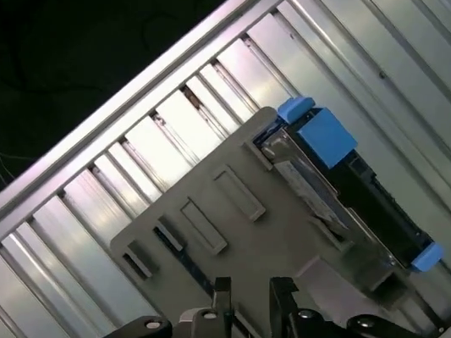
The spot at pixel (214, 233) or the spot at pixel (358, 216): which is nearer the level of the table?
It's the spot at pixel (214, 233).
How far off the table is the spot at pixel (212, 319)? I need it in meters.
It's 0.225 meters up.
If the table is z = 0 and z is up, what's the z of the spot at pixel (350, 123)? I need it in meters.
It's 0.000 meters up.
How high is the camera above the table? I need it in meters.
It's 0.332 meters up.
